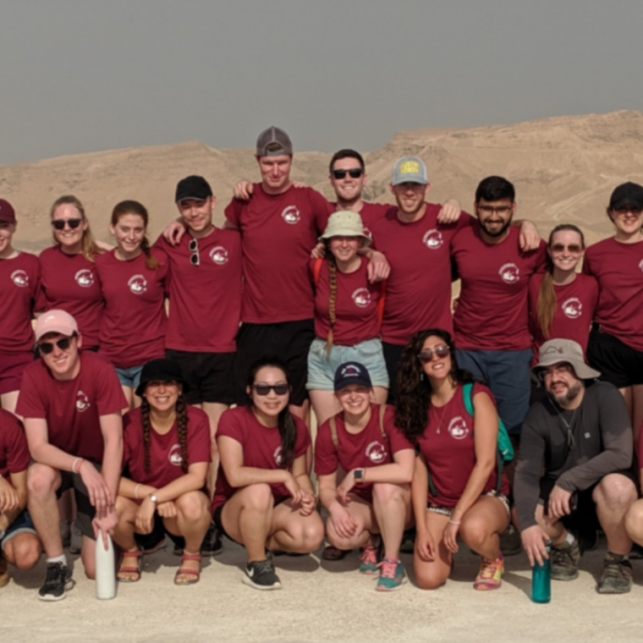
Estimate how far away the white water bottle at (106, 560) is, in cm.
635.9
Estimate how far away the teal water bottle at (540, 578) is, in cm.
607.0
